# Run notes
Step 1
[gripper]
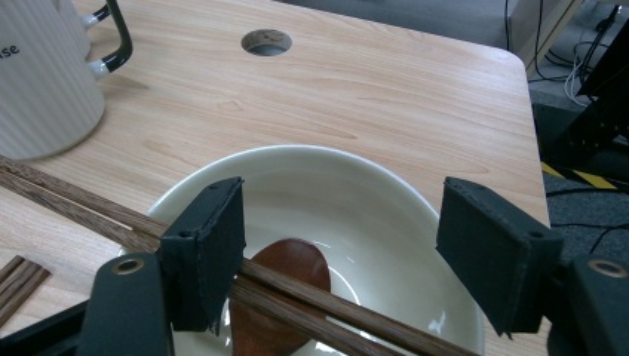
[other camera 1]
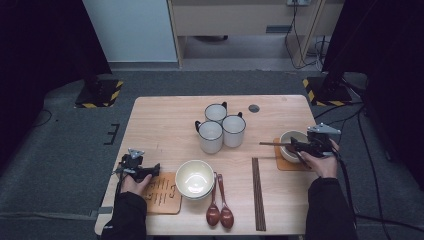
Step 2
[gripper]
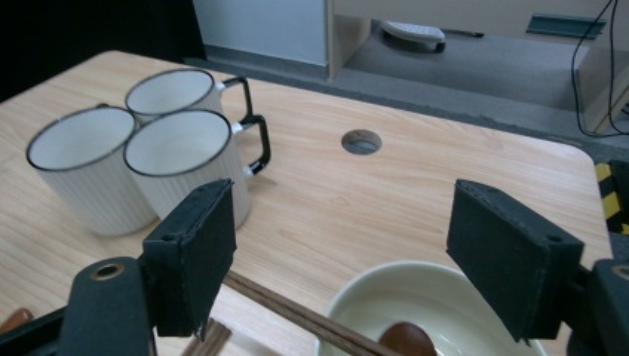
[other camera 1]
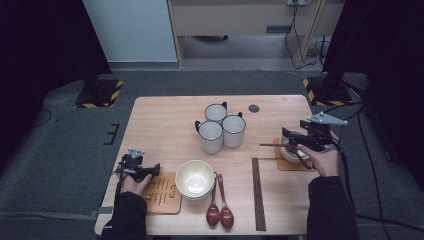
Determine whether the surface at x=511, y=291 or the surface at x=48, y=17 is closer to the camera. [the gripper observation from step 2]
The surface at x=511, y=291.
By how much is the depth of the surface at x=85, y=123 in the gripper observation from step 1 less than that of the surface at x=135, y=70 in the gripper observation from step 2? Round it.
34 centimetres.
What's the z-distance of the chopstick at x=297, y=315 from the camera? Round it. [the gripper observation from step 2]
17 centimetres.
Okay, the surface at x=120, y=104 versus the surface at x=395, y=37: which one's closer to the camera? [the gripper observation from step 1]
The surface at x=120, y=104.
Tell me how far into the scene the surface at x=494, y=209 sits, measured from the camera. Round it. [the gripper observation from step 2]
8 centimetres.
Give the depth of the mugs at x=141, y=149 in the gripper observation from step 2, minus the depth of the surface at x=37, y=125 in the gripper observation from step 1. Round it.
8 centimetres.
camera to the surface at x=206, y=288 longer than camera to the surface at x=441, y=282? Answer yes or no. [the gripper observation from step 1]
No.
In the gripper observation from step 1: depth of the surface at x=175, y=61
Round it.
29 centimetres.
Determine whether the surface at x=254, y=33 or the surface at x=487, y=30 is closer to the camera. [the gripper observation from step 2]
The surface at x=487, y=30.
